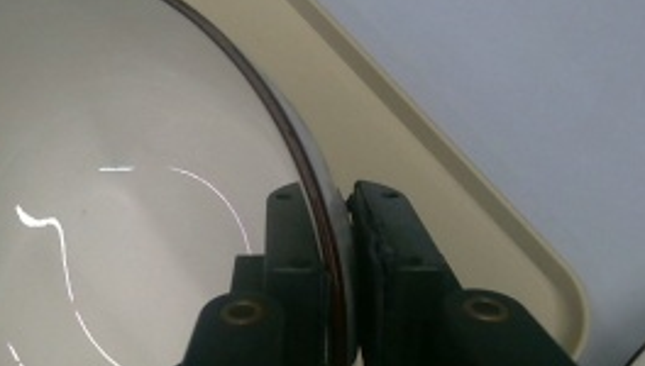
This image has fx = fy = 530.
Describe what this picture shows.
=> A dark two-fingered gripper straddles the dark rim of a large, shiny, pale round dish, with a beige tray beneath it on a pale bluish surface.
How far is the spot at (67,323) from me, looking through this camera? Use centimeters.
=> I'd estimate 15.6 cm.
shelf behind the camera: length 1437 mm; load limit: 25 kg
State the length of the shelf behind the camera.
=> 1437 mm
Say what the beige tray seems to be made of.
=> Plastic, by the look of it
What's the distance from my viewpoint to the spot at (504,203)? Use centimeters.
=> It's 26.4 cm away.
